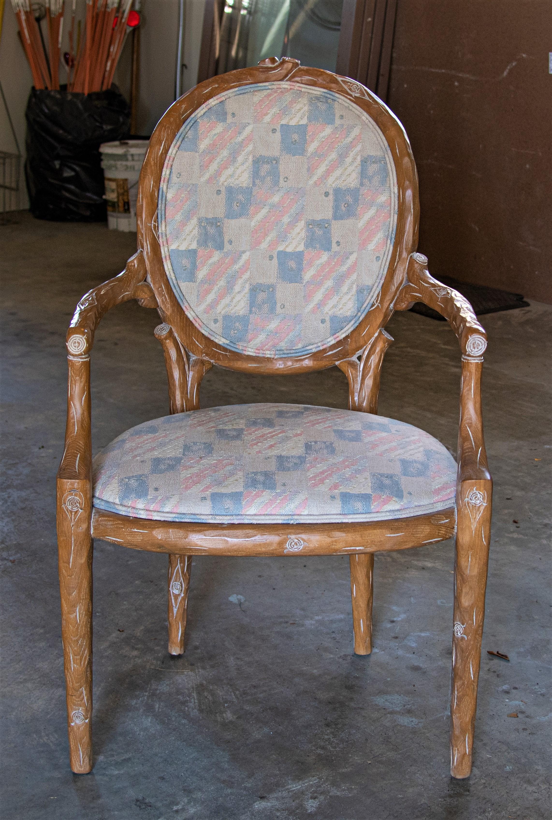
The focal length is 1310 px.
**How much length does the upholstered seat cushion have?
A) 0.15 meters
B) 1.04 meters
C) 0.54 meters
D) 0.28 meters**
C

**What's nearer the camera in this picture, the upholstered seat cushion or the dark doormat?
A) the dark doormat
B) the upholstered seat cushion**
B

**Compute the norm of the vector from the dark doormat located at (x=476, y=299) to the upholstered seat cushion located at (x=273, y=467).
A) 2.31 meters
B) 1.40 meters**
A

